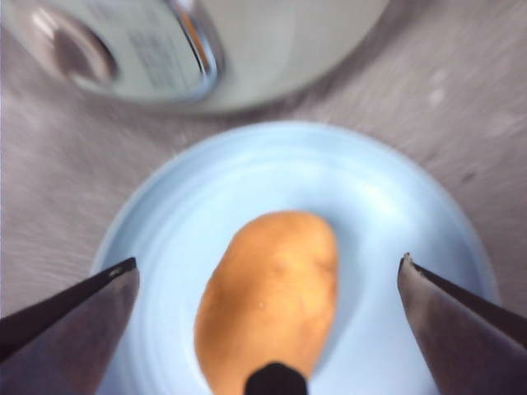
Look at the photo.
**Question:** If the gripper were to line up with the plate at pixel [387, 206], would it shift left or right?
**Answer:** Pretty sure it's right.

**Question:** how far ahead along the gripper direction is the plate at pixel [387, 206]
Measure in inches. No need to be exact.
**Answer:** Approx. 3 in.

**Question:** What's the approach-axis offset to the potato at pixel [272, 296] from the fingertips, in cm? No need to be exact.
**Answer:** Roughly 1 cm ahead of the tips.

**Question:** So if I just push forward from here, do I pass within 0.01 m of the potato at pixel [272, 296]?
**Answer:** No

